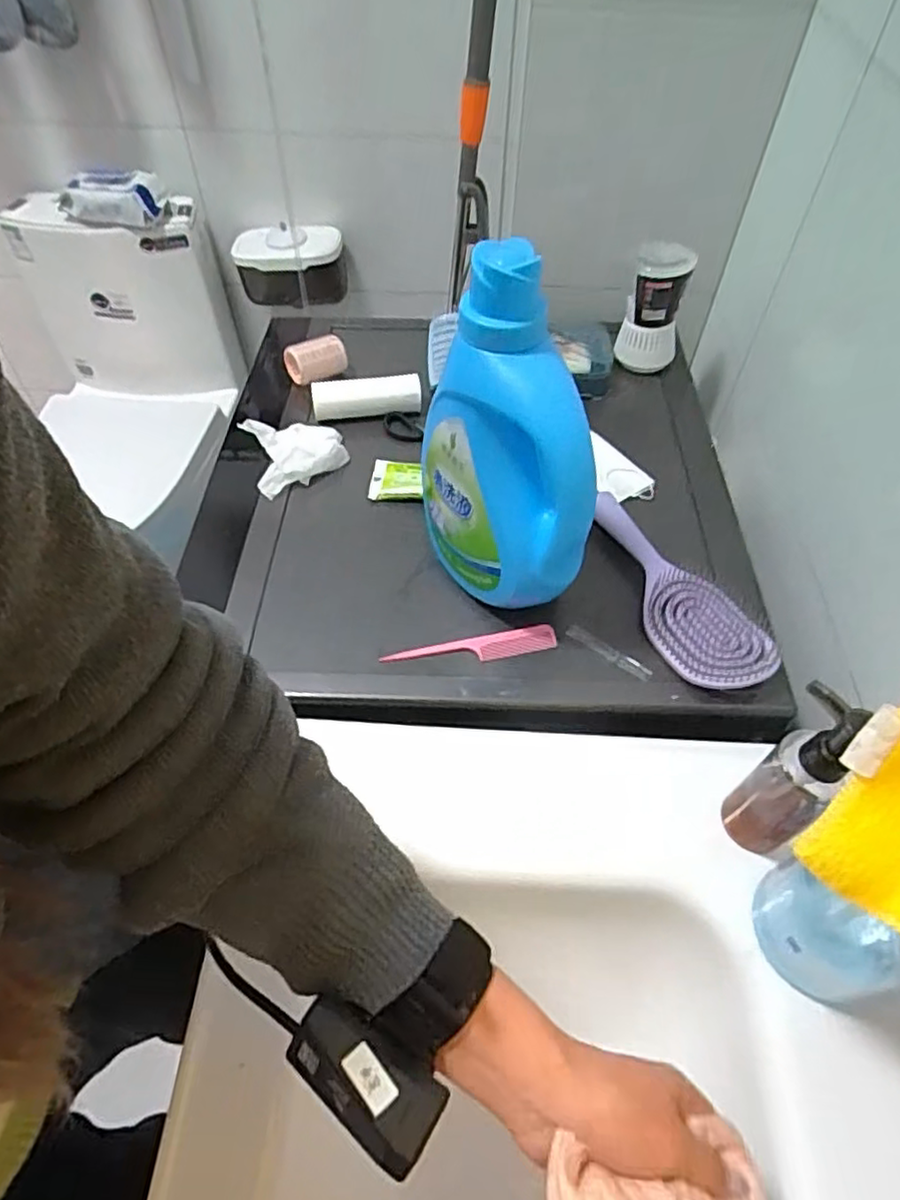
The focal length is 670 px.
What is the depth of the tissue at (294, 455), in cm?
73.1
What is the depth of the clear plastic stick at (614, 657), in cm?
58.0
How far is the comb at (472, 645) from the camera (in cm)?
58.1
